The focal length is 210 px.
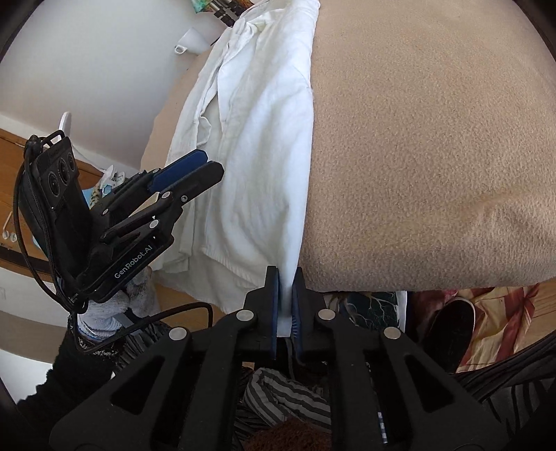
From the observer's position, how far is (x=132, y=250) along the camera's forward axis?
110mm

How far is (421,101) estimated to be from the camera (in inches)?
3.82

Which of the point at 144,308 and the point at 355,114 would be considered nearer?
the point at 355,114

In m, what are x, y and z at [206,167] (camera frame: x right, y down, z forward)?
(-0.057, -0.040, 0.156)

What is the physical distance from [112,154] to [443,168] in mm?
1800

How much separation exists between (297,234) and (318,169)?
4.2cm

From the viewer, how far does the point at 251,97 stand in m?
0.182

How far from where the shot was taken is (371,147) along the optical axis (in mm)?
112

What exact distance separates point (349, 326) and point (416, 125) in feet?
0.370

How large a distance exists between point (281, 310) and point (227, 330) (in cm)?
5.0

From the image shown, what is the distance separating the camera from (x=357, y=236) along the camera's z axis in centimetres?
10.8

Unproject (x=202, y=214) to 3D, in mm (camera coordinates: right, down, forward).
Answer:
(-73, -4, 194)

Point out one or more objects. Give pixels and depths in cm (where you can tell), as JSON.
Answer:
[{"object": "blanket", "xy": [434, 138], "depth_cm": 9.0}, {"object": "shoe", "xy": [451, 329]}]

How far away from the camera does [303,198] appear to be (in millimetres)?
126

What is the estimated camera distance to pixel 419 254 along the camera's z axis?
0.282 feet

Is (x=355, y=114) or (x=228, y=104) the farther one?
(x=228, y=104)

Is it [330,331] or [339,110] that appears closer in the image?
[330,331]

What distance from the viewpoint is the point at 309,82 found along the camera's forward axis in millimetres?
148
